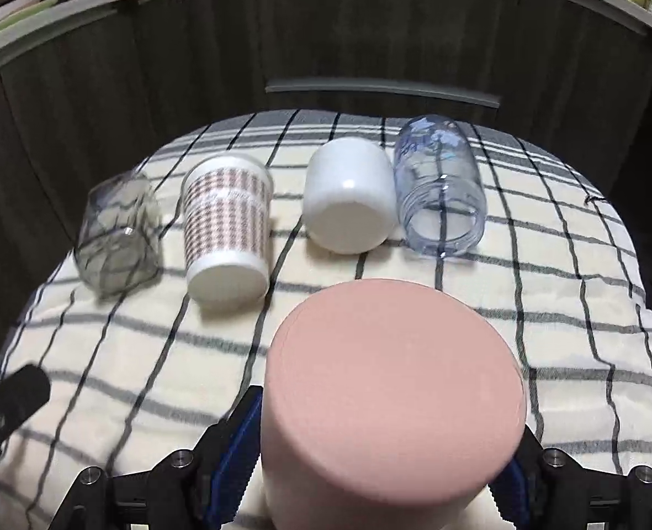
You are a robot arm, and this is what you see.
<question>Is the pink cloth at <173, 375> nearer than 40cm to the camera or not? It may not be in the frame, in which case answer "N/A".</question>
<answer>N/A</answer>
<question>Which is farther out, the checked cloth at <555, 310> or the point at <611, 172>? It may not be in the frame, in which case answer "N/A".</question>
<answer>point at <611, 172></answer>
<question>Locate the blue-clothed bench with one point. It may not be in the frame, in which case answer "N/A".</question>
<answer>N/A</answer>
<question>Locate the pink cup and estimate the distance from the camera (centimetres). It may not be in the frame, in which case answer "N/A".</question>
<answer><390, 409>, 5.9cm</answer>
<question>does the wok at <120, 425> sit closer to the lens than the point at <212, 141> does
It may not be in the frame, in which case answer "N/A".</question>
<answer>N/A</answer>
